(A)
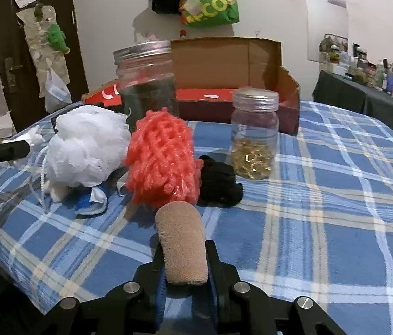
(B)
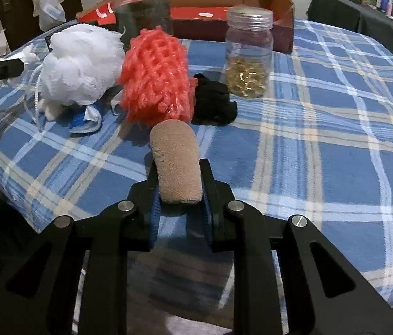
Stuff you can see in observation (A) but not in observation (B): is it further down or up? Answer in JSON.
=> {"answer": "up"}
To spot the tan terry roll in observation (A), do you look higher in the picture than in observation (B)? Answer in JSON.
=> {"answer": "no"}
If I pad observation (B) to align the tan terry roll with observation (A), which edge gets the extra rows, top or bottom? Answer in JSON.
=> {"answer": "top"}
